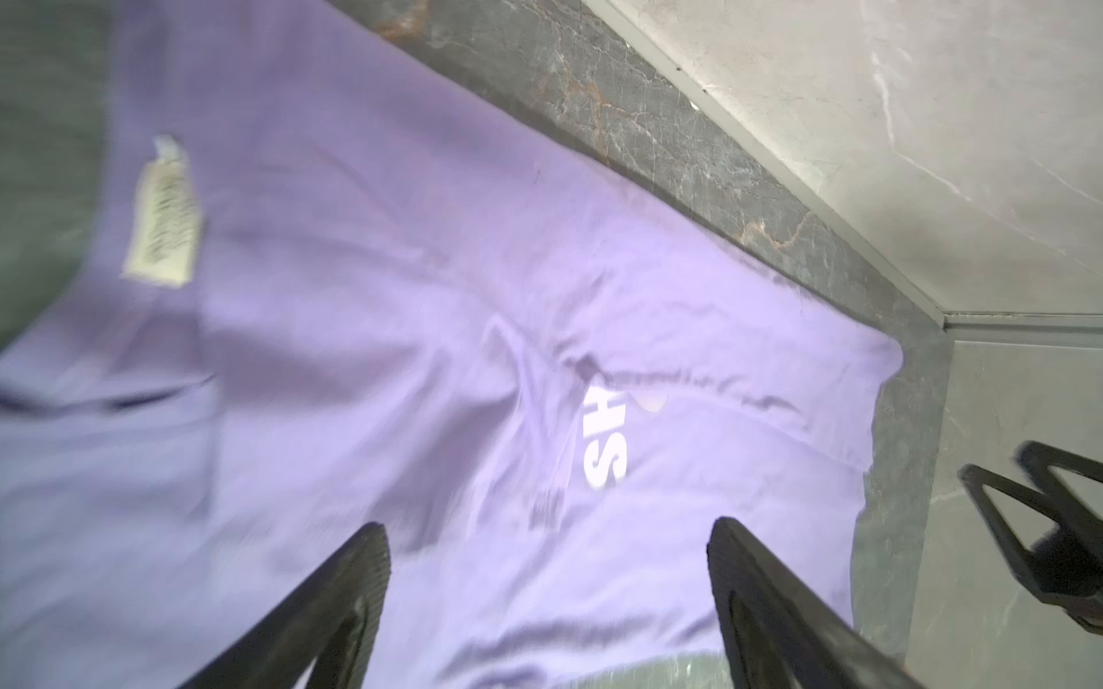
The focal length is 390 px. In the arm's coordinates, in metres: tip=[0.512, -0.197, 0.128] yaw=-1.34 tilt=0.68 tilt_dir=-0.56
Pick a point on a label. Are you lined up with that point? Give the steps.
Label: pixel (166, 209)
Spot straight below the gripper: (435, 440)
Gap right in the image ≈ -0.095 m
Gap up in the image ≈ 0.092 m
Image right, in the arm's axes = (cos(yaw), sin(yaw)) = (cos(-1.34), sin(-1.34)) = (0.229, -0.973)
Image up, in the arm's axes = (-sin(yaw), cos(yaw)) = (0.973, 0.229)
Move = gap right × image right + gap up × image up = -0.095 × (0.229, -0.973) + 0.092 × (0.973, 0.229) = (0.068, 0.114) m
Goal = tip + move = (0.512, -0.197) + (0.068, 0.114) = (0.580, -0.083) m
Length of the move = √(0.068² + 0.114²) = 0.133 m
Lined up (within 0.02 m)? 0.133 ≥ 0.02, so no
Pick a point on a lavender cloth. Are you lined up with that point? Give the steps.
Lavender cloth: pixel (438, 276)
Spot straight below the gripper: (435, 440)
Gap right in the image ≈ 0.001 m
Gap up in the image ≈ 0.075 m
Image right, in the arm's axes = (cos(yaw), sin(yaw)) = (cos(-1.34), sin(-1.34)) = (0.229, -0.973)
Image up, in the arm's axes = (-sin(yaw), cos(yaw)) = (0.973, 0.229)
Move = gap right × image right + gap up × image up = 0.001 × (0.229, -0.973) + 0.075 × (0.973, 0.229) = (0.073, 0.016) m
Goal = tip + move = (0.512, -0.197) + (0.073, 0.016) = (0.585, -0.181) m
Length of the move = √(0.073² + 0.016²) = 0.075 m
Lined up (within 0.02 m)? 0.075 ≥ 0.02, so no
